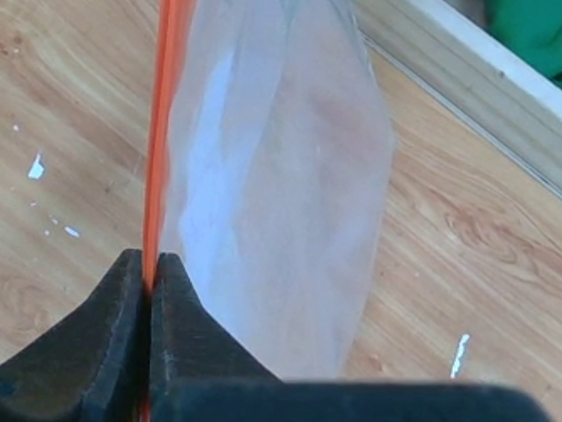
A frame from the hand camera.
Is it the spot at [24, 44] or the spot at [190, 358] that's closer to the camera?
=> spot at [190, 358]
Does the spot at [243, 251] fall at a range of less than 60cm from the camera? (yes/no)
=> yes
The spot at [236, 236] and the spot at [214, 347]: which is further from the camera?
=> spot at [236, 236]
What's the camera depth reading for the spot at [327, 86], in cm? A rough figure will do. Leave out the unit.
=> 41
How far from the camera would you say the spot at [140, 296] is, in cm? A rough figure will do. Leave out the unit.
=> 11
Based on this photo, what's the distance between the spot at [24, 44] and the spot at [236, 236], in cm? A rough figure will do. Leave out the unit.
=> 17
